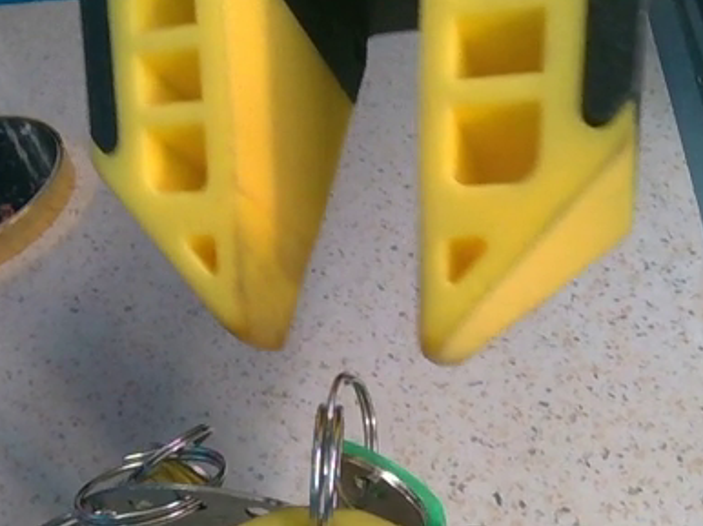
> Of the spot at pixel <530, 35> and the spot at pixel <529, 486>, which is a longer way from the camera?
the spot at pixel <529, 486>
> The spot at pixel <394, 446> — depth in centimetres?
roughly 29.2 centimetres
> How far away from the viewer does the spot at pixel <576, 454> sit in centimetres?
roughly 28.0 centimetres
> I need to know: is the spot at pixel <366, 117> nearer the camera than the spot at pixel <157, 383> is? (yes/no)
no
> From the camera, how far is the spot at pixel <634, 523> in centimetres?
roughly 25.8 centimetres
